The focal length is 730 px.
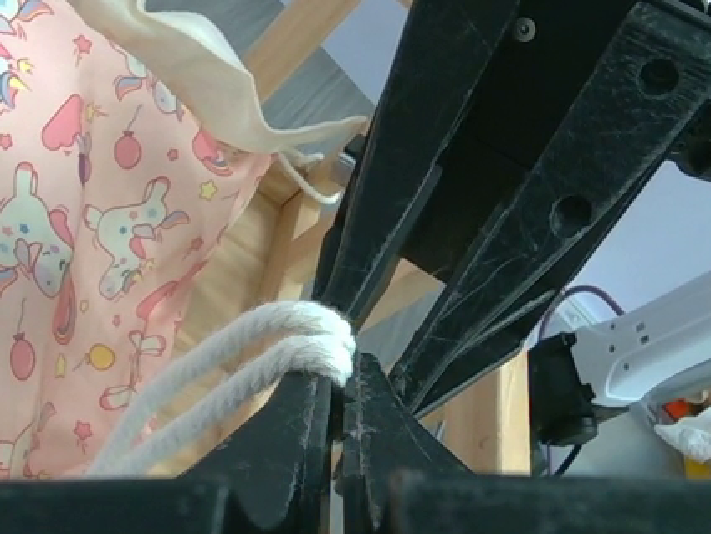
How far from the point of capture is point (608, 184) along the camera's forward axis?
0.154 meters

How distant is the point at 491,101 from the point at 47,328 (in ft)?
0.687

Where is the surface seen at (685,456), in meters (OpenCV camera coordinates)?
(0.417, 0.240, 0.916)

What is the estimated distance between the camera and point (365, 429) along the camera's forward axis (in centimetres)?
9.3

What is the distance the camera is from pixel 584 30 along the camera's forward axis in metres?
0.156

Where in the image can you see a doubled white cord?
(280, 344)

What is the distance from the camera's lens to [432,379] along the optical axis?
6.42 inches

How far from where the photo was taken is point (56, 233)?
0.303 meters

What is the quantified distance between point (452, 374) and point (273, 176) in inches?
13.58

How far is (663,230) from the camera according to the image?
0.868 meters

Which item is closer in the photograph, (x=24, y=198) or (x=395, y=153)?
(x=395, y=153)

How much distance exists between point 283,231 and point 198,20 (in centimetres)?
15.5

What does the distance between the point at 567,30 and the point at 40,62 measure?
23.8 cm

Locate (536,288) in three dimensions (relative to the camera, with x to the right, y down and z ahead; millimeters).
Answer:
(43, 5, 174)

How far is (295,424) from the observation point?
95mm

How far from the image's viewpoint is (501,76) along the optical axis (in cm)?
17.1

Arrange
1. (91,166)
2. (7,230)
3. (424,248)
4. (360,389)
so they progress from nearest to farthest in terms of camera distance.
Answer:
(360,389)
(424,248)
(7,230)
(91,166)

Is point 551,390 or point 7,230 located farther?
point 551,390
